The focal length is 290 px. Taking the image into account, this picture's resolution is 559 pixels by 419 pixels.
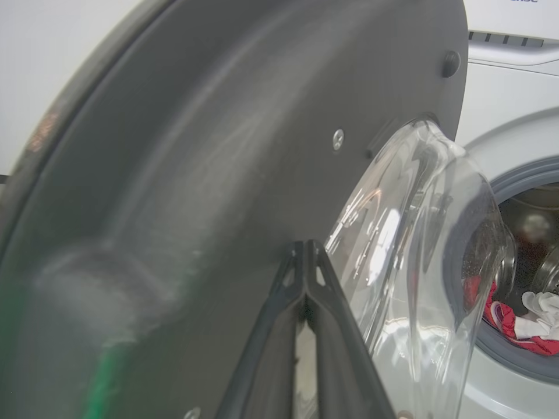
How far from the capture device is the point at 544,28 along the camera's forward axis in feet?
0.96

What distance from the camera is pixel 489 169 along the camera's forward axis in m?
0.37

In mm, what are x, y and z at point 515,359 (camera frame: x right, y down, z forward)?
(366, 236, 409)

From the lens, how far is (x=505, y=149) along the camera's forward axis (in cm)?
35.1

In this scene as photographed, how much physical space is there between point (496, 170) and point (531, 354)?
1.010 feet

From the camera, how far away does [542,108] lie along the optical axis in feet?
1.00

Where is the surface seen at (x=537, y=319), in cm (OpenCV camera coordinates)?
(43.3, 18.6, 43.6)

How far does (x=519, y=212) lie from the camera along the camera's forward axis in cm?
60.3

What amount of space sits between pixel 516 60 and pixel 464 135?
10.4cm

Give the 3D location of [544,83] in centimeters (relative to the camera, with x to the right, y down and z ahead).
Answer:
(31.5, -15.0, 30.1)

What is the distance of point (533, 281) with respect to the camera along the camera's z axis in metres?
0.60

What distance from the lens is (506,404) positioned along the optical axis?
41.9cm

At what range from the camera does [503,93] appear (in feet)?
1.07

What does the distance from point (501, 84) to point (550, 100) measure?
5.8 cm

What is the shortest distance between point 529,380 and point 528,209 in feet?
1.21

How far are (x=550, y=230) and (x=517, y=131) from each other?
0.40 metres

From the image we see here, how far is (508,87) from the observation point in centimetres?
32.2
